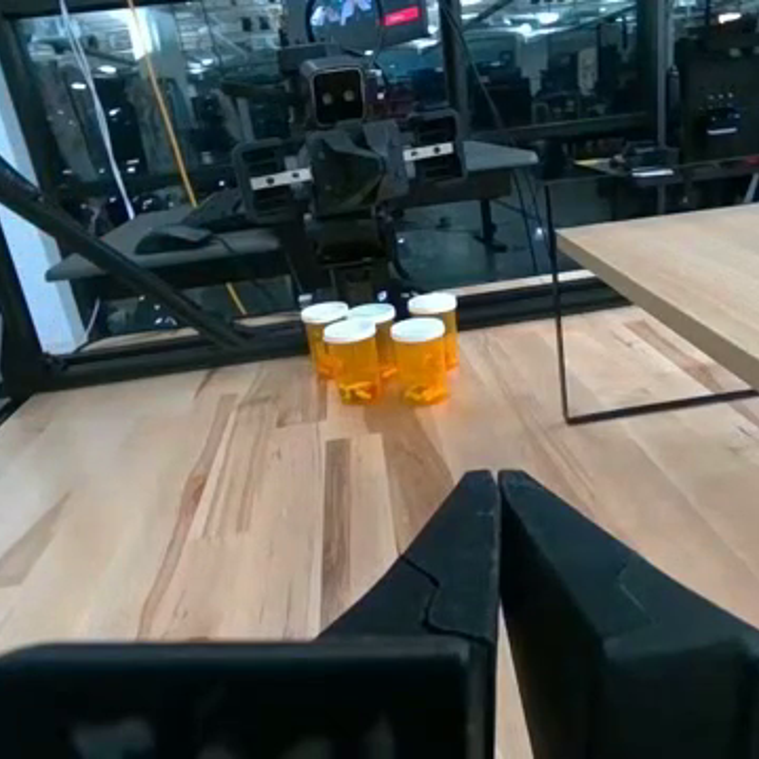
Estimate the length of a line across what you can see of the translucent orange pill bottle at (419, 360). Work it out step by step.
True size ≈ 7.1 cm
Endpoints: (419, 319), (421, 403)
Size in pixels = √((421 - 419)² + (403 - 319)²) = 84 px
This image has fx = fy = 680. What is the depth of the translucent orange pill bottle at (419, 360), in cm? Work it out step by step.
Depth = focal length · true size / size in pixels = 680 · 7.1 / 84 = 57.5 cm
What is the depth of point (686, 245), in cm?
39.9
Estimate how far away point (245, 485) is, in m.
0.49
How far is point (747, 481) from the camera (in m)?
0.42
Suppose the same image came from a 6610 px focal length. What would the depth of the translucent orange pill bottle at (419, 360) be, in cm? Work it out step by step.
Depth = focal length · true size / size in pixels = 6610 · 7.1 / 84 = 558.7 cm
